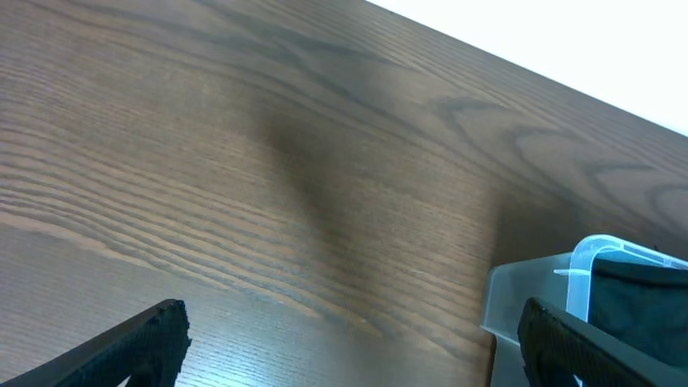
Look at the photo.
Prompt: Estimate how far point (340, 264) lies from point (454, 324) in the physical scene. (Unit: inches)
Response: 5.2 in

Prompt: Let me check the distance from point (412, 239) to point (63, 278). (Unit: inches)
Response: 12.5 in

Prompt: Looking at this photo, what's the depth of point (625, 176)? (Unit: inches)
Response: 17.1 in

